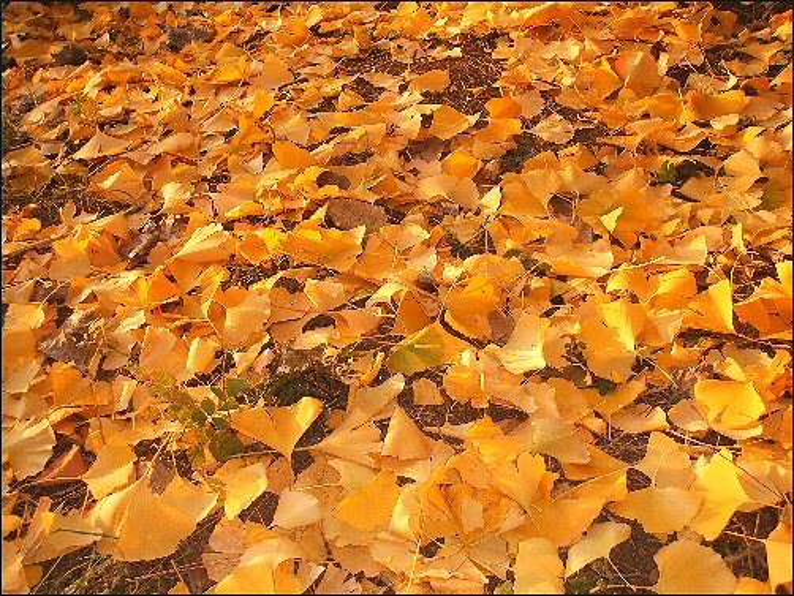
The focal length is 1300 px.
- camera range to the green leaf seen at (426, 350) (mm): 923
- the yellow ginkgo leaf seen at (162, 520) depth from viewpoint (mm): 834
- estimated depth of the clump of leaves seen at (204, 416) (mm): 900
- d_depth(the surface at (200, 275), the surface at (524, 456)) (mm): 204
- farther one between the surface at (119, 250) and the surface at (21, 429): surface at (119, 250)
